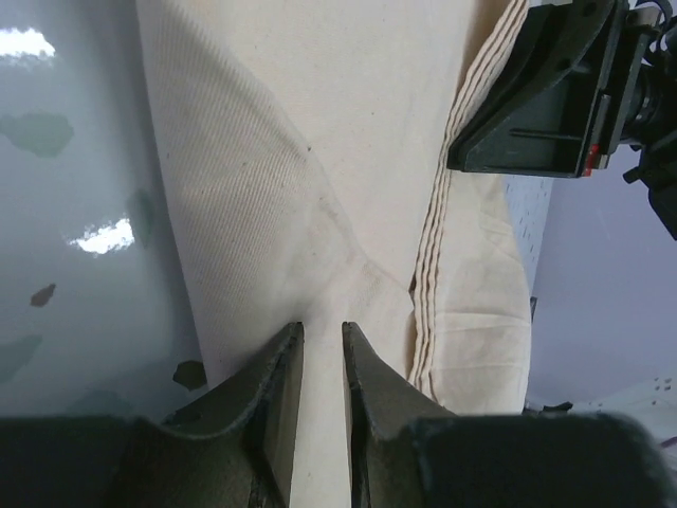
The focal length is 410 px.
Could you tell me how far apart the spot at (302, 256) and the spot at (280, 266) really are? 0.011 meters
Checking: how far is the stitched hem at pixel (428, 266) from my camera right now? 0.248 meters
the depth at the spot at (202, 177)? 0.103 meters
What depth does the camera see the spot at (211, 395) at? 0.083 meters
